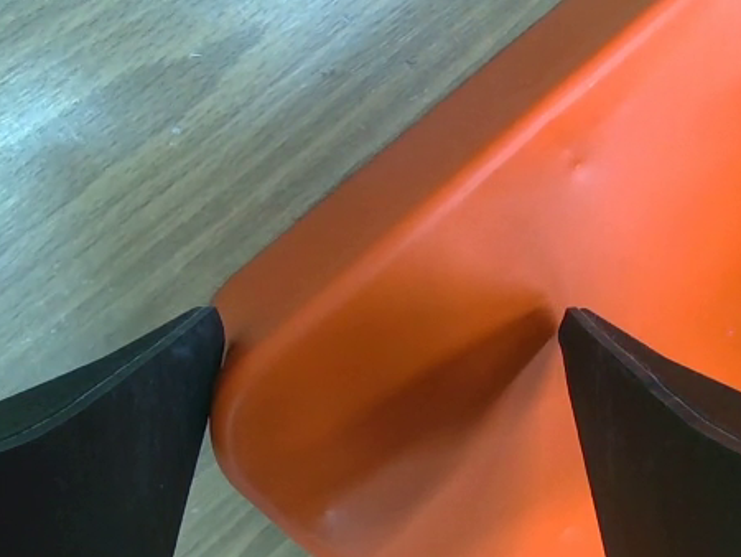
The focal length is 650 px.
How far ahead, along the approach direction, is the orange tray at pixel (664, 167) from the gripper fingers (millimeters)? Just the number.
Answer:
31
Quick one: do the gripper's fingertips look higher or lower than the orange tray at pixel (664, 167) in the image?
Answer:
lower
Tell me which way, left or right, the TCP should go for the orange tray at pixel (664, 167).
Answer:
right
